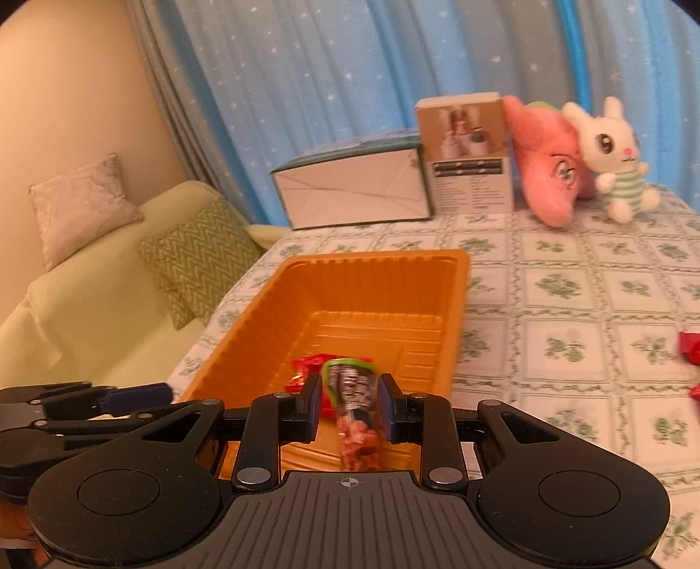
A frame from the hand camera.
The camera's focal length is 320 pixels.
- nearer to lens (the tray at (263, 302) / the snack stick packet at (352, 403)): snack stick packet
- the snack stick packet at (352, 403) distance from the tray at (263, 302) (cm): 15.5
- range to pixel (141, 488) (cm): 4.6
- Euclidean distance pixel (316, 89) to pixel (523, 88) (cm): 57.7
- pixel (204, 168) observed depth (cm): 134.1
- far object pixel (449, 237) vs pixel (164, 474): pixel (449, 237)
